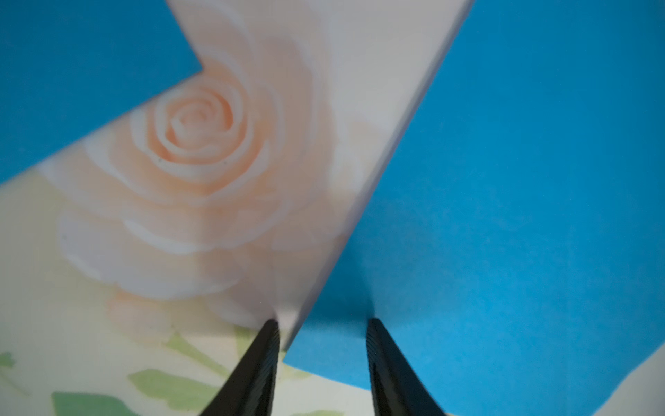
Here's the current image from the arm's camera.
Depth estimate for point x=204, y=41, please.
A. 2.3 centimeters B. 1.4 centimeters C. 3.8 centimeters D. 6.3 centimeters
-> D
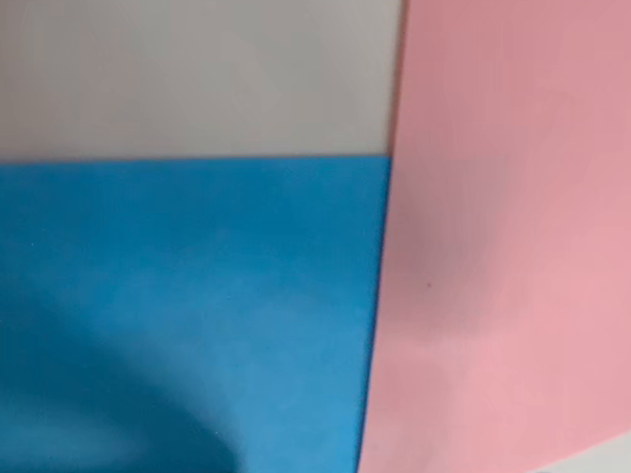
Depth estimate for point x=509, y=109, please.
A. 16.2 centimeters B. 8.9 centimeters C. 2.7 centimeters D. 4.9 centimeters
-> B
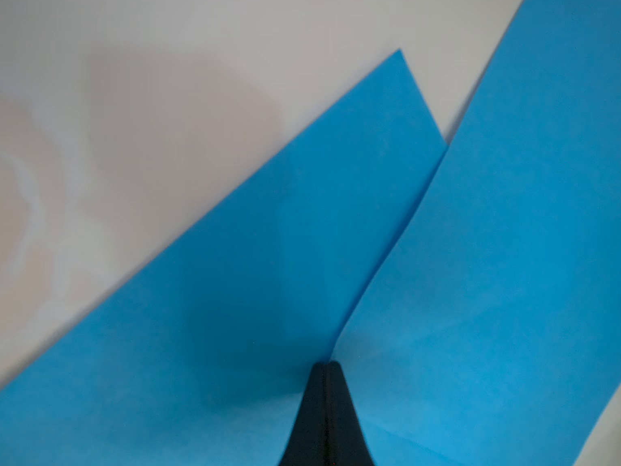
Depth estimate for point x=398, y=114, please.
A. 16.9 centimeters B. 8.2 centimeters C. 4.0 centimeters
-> B
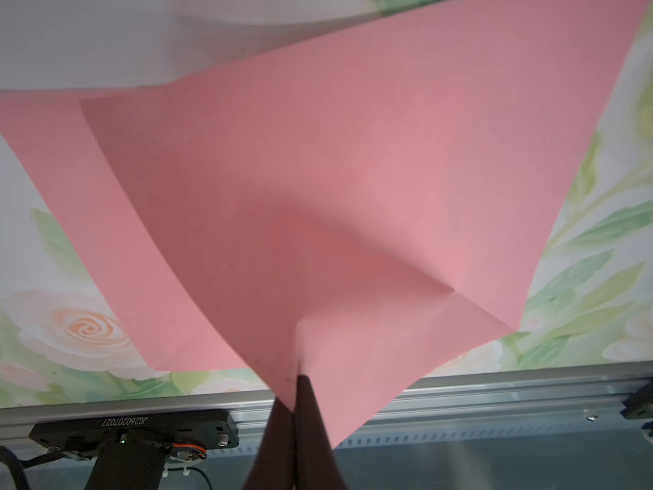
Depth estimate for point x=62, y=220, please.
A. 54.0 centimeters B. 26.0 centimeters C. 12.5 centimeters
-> C
